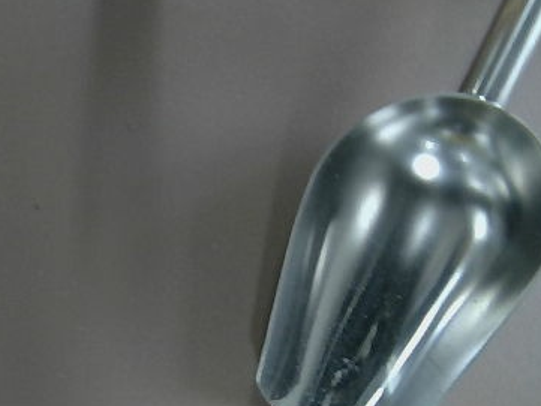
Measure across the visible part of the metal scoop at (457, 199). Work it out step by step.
Physical span ≈ 8.9 cm
Edge pixels: (360, 123), (539, 263)
Span in pixels = √((539 − 360)² + (263 − 123)²) = 227 px
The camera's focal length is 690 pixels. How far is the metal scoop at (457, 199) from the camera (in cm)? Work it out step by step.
Depth = focal length × physical span / span in pixels = 690 × 8.9 / 227 = 27.1 cm
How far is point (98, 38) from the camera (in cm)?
29.1
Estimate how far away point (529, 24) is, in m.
0.249
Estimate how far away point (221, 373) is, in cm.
30.6
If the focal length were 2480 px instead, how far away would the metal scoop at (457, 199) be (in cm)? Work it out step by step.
Depth = focal length × physical span / span in pixels = 2480 × 8.9 / 227 = 97.2 cm
